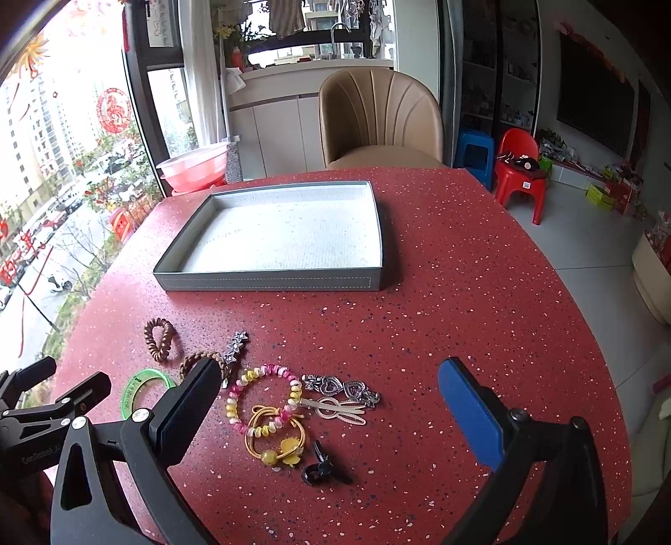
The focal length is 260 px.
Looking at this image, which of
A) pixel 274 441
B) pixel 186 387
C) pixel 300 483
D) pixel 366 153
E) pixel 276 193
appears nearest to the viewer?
pixel 186 387

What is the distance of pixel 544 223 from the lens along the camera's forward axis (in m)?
1.295

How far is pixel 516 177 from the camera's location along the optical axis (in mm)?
1171

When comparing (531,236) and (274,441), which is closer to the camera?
(274,441)

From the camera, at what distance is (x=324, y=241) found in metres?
0.345

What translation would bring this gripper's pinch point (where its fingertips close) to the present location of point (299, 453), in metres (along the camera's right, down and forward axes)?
(-0.024, 0.093, 0.039)

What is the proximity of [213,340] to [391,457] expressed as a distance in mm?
207

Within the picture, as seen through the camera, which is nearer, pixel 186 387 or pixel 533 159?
pixel 186 387

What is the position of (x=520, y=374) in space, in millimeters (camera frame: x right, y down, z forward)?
(191, 88, 193)

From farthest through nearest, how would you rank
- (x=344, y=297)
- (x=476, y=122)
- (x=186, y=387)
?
(x=476, y=122) → (x=344, y=297) → (x=186, y=387)

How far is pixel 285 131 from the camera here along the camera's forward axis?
145.0 cm

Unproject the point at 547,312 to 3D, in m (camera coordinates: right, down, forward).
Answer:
(0.276, 0.033, 0.237)

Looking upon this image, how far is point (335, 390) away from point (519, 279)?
27.9 cm

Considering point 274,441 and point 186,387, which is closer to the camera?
point 186,387

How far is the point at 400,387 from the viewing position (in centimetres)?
20.6

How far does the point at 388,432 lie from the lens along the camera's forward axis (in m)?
0.180

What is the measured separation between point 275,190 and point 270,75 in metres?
1.367

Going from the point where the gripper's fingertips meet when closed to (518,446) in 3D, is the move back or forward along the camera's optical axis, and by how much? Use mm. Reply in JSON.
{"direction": "back", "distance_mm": 82}

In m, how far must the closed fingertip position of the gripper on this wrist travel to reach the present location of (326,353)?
0.110

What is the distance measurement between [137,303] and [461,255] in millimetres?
461

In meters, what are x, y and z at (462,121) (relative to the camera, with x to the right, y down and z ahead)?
(0.968, -1.192, 1.405)

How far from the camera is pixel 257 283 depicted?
11.18 inches

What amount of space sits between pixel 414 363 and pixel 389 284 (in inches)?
3.95

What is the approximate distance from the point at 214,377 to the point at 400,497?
0.164 meters

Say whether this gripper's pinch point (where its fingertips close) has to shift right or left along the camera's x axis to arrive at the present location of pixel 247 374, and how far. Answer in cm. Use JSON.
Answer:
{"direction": "left", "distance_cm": 7.4}

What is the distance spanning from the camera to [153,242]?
404 millimetres

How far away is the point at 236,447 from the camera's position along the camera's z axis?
0.577 feet
